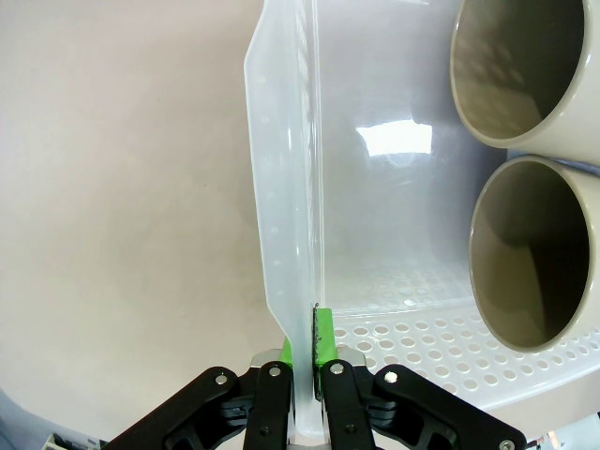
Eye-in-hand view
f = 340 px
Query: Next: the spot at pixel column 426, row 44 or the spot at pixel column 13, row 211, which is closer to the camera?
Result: It looks like the spot at pixel column 426, row 44 is nearer.
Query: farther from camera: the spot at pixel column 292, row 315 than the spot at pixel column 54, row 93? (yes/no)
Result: no
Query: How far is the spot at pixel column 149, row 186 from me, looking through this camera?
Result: The spot at pixel column 149, row 186 sits about 18.1 cm away.
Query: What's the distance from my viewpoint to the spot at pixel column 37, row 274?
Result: Around 21.5 cm.
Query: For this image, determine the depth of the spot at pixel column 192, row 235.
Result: That's 19.2 cm.
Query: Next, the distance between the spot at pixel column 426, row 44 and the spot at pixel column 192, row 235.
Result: Roughly 16.5 cm.
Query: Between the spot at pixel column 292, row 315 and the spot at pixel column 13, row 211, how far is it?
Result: Close to 23.8 cm.
